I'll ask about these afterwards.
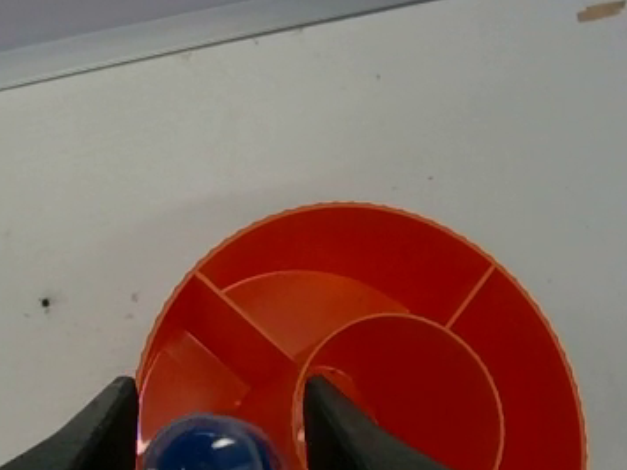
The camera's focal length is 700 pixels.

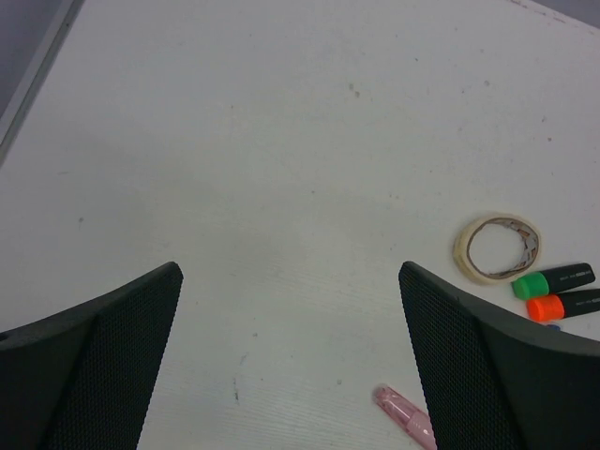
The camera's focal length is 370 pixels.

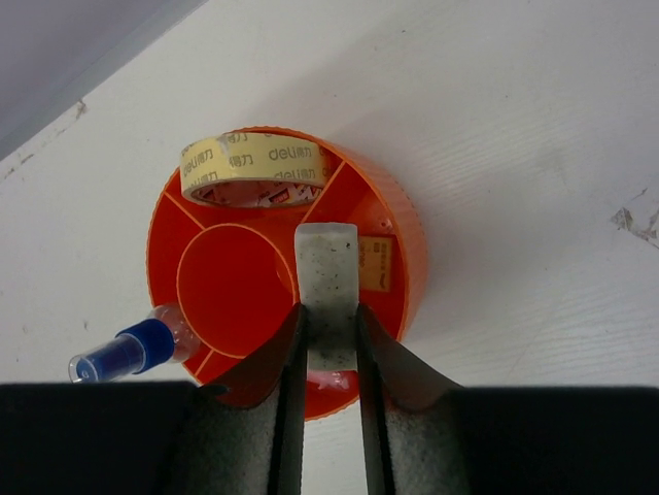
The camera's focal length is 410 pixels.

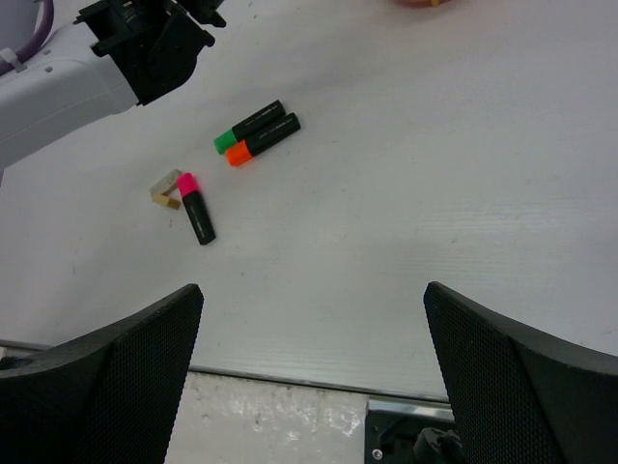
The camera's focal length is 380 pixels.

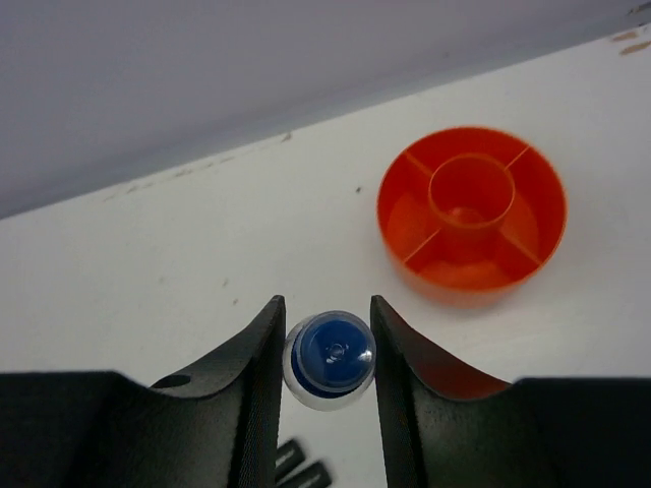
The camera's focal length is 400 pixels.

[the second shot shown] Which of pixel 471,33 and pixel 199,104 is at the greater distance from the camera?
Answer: pixel 471,33
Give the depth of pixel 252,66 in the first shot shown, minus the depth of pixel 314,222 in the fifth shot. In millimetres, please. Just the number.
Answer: -106
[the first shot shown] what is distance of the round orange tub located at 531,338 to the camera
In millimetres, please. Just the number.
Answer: 241
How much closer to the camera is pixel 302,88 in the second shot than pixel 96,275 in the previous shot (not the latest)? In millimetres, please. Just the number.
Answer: 165
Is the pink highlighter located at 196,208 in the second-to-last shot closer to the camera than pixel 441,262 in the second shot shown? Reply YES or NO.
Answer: NO
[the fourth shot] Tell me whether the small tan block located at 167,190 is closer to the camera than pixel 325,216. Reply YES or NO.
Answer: NO
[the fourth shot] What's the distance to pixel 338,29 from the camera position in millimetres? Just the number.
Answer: 483
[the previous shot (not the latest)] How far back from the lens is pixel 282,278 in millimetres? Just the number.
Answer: 443
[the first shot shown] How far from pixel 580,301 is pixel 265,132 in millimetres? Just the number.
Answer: 174
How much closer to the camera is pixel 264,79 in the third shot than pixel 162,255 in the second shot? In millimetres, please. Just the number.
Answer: 53
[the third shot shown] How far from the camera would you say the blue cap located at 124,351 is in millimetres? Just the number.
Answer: 176
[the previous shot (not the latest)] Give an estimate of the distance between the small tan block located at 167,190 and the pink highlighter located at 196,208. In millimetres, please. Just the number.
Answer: 70
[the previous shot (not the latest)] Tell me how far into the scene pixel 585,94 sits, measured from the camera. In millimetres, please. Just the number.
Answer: 353
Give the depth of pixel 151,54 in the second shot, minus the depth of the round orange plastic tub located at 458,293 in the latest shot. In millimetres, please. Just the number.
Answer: 74
